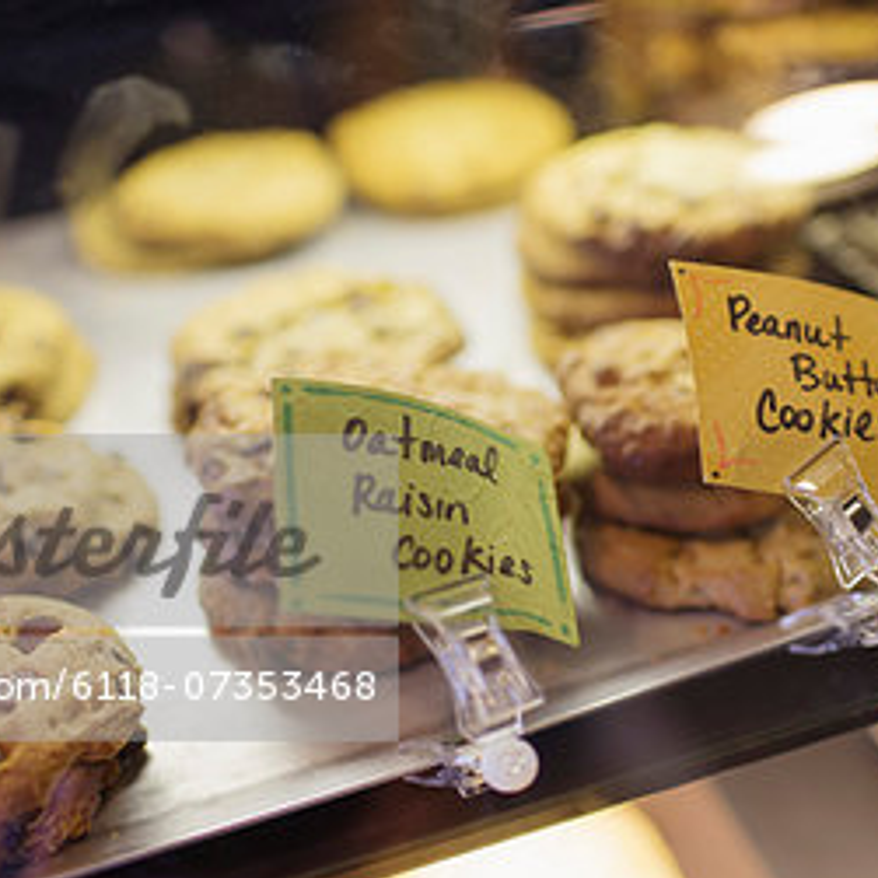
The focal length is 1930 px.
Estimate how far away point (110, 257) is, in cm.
65.8
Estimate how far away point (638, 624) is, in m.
0.496
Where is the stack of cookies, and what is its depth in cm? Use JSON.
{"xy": [253, 484], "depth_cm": 46.9}
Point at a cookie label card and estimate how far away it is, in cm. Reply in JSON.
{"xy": [414, 508], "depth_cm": 43.5}
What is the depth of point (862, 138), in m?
0.671
